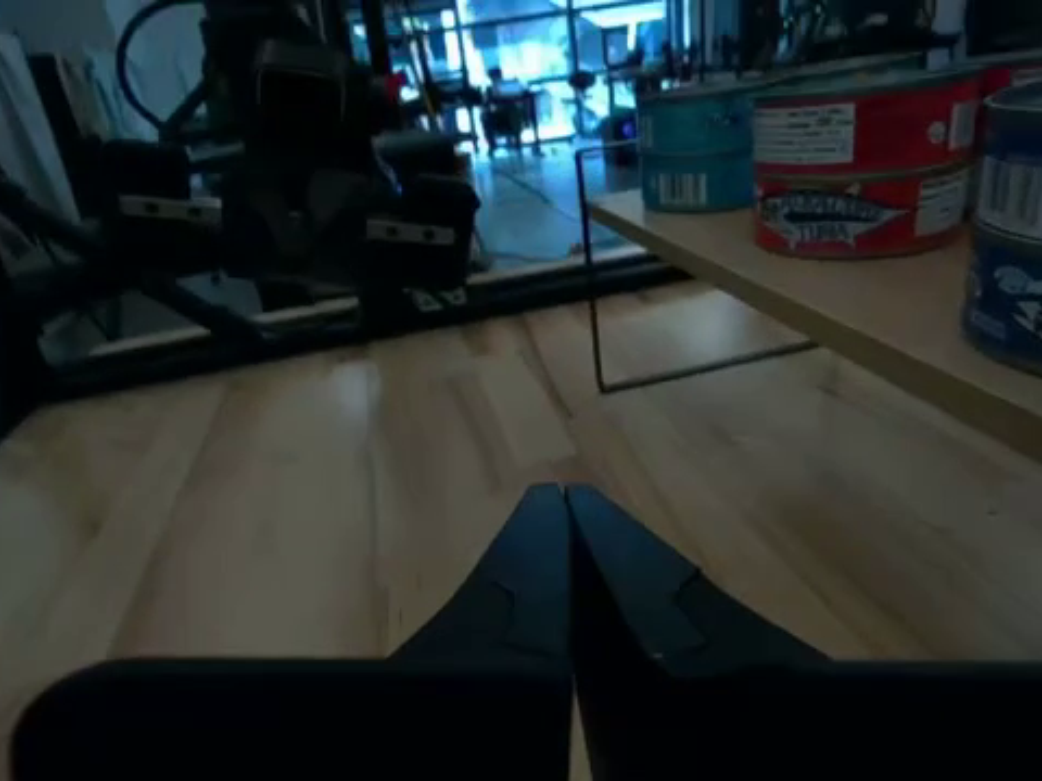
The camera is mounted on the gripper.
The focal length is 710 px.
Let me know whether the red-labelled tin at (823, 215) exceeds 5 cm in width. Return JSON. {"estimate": false}
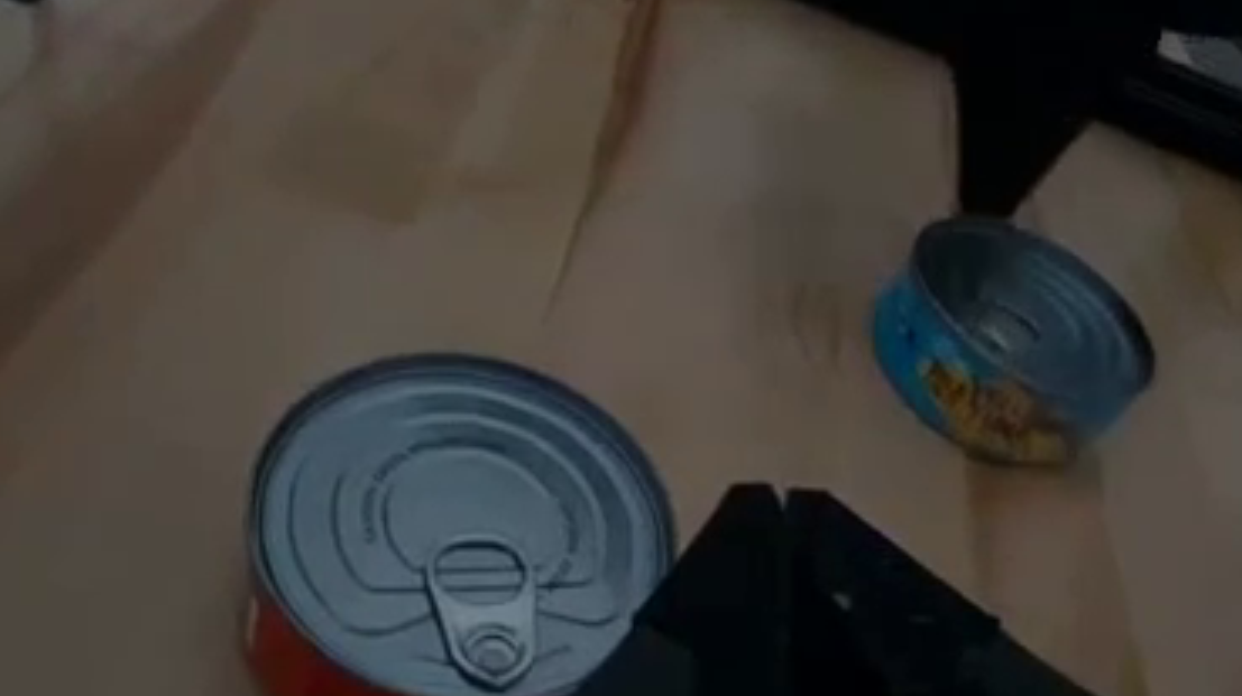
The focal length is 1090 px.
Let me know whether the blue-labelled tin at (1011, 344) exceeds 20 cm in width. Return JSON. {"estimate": false}
